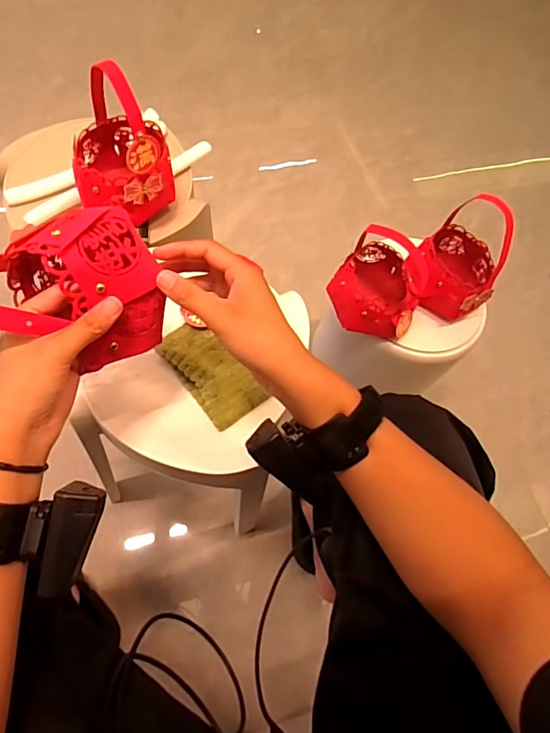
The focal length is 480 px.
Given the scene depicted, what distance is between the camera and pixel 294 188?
119.2 cm

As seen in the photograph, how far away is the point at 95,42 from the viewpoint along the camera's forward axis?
51.03 inches

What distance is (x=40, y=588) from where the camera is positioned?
1.073ft

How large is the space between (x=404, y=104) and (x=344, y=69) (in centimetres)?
22.2

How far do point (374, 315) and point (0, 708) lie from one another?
1.841 feet

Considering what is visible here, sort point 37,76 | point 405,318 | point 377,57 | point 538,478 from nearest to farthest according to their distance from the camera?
point 405,318 → point 538,478 → point 37,76 → point 377,57

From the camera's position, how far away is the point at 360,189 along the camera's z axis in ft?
4.107

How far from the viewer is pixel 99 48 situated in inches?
50.28

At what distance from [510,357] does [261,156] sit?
30.42 inches

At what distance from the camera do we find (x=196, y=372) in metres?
0.518

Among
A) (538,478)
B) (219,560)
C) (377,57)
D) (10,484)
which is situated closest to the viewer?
(10,484)

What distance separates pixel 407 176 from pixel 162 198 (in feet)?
3.136

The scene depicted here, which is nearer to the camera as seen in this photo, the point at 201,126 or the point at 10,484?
the point at 10,484

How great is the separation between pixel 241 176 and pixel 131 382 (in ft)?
2.770

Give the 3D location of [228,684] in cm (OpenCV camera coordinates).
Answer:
(-7.8, 49.1, 81.8)

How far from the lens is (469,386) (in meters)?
1.065

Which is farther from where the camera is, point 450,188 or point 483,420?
point 450,188

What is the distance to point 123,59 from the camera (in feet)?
4.230

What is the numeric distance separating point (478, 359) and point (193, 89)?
1050mm

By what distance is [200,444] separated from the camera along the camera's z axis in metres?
0.503

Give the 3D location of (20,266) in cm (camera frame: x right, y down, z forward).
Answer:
(-20.3, -8.1, 36.1)

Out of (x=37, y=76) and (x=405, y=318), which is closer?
(x=405, y=318)

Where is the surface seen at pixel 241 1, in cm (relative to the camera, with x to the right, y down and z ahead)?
(-11.4, -124.0, 147.6)
